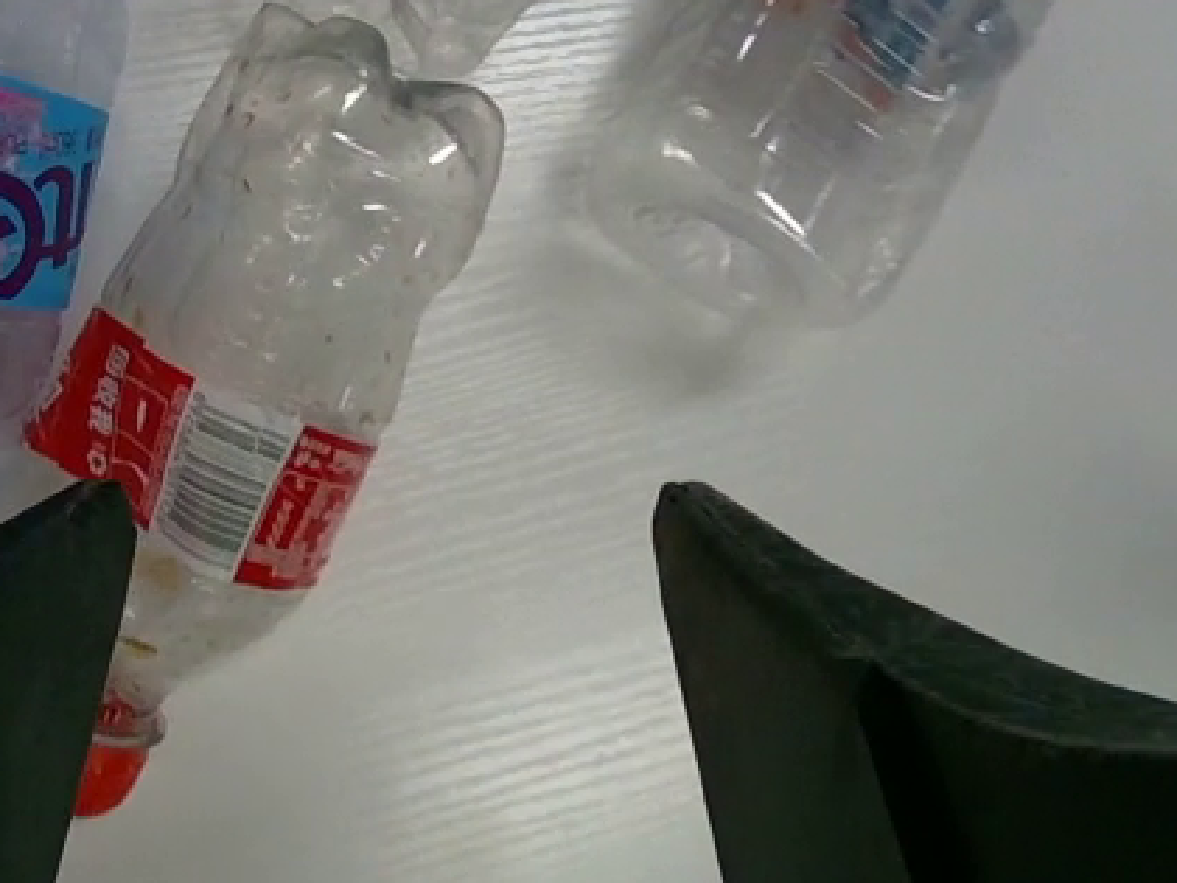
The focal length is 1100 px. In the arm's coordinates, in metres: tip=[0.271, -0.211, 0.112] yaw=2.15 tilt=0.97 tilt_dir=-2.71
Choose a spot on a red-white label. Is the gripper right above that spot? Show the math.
Red-white label: at (245, 486)
Going straight down, the gripper lands at: (339, 491)
Offset right in the image ≈ -0.017 m
Offset up in the image ≈ 0.001 m
Image right, in the arm's axes = (cos(yaw), sin(yaw)) = (cos(2.15), sin(2.15)) = (-0.547, 0.837)
Image up, in the arm's axes = (-sin(yaw), cos(yaw)) = (-0.837, -0.547)
Move = offset right * image right + offset up * image up = -0.017 * (-0.547, 0.837) + 0.001 * (-0.837, -0.547) = (0.008, -0.015) m
Target = tip + move = (0.271, -0.211) + (0.008, -0.015) = (0.279, -0.226) m
Distance to move = sqrt(0.008^2 + (-0.015)^2) = 0.017 m
Lined up (within 0.02 m)? 0.017 < 0.02, so yes
